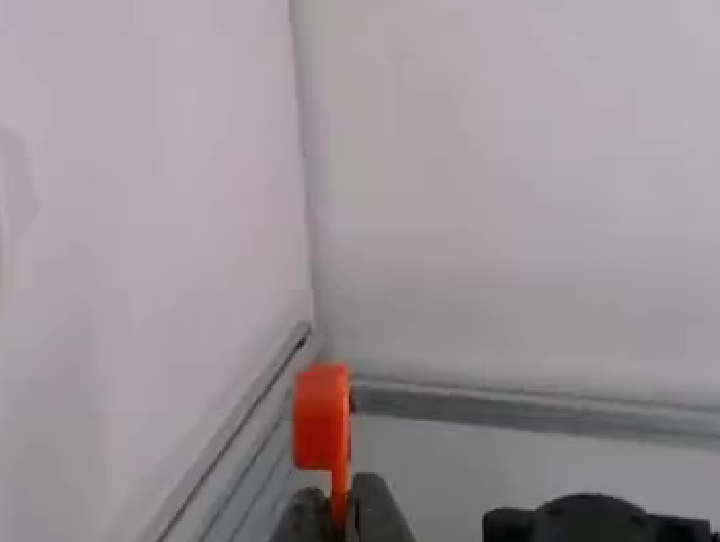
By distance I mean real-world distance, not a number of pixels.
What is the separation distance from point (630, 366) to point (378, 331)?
11.99 inches

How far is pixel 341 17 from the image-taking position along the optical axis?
2.904ft

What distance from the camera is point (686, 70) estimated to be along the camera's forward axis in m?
0.809

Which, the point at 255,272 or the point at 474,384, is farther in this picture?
the point at 474,384

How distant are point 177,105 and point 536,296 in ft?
1.609

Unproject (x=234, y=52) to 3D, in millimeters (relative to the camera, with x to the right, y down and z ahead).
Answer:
(-121, -211, 760)

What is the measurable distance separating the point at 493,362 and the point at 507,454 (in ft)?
0.378

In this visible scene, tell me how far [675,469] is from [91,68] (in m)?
0.780

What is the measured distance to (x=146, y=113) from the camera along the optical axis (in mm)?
613

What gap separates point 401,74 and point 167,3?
1.081 feet

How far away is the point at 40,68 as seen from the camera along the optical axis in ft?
1.593

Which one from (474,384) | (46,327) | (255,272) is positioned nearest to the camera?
(46,327)

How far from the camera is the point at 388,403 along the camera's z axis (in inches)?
40.07

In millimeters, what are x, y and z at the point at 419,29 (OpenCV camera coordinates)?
(65, -264, 866)

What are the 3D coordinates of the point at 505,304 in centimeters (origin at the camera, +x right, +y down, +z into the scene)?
(17.3, 3.9, 96.4)

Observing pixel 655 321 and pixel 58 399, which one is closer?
pixel 58 399

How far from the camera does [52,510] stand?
53.0 centimetres

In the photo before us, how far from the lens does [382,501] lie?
8.6 cm

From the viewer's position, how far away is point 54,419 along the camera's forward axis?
0.525 metres

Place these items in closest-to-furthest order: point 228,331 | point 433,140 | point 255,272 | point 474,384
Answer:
point 228,331 < point 255,272 < point 433,140 < point 474,384

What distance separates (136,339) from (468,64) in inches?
18.61

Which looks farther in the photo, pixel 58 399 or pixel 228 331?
pixel 228 331

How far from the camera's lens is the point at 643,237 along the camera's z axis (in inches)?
34.90
